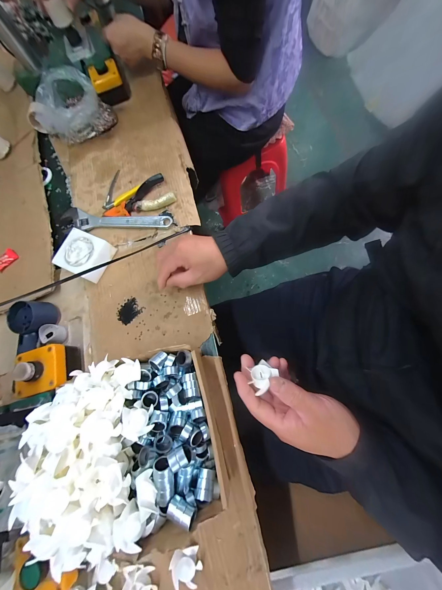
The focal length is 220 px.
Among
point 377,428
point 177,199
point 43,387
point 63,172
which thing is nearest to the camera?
point 377,428

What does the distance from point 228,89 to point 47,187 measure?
0.515m

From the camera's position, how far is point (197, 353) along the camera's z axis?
1.241 ft

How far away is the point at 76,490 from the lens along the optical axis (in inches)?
9.01

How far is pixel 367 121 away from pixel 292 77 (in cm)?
99.1

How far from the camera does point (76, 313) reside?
415 millimetres

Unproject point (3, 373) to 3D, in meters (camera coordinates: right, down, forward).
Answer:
(-0.395, 0.142, 0.393)

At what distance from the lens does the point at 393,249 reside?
0.908 ft

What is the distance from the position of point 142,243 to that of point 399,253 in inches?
16.69

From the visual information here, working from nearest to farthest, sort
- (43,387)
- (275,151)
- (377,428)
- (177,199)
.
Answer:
(377,428) → (43,387) → (177,199) → (275,151)

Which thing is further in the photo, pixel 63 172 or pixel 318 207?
pixel 63 172

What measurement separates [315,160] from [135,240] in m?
1.280

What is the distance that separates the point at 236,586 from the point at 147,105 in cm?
92.5

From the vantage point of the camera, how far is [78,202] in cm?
48.7

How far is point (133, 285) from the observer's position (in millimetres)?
428

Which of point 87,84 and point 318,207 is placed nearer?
point 318,207

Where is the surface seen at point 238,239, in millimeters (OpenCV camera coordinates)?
(28, -88, 344)

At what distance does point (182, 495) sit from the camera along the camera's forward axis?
27.3 cm

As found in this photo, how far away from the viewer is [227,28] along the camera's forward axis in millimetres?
441

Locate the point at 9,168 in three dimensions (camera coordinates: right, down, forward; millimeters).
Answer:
(-505, -302, 518)

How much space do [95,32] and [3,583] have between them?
1108 millimetres

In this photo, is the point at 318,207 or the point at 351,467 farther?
the point at 318,207

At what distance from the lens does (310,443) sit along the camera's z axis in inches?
9.71
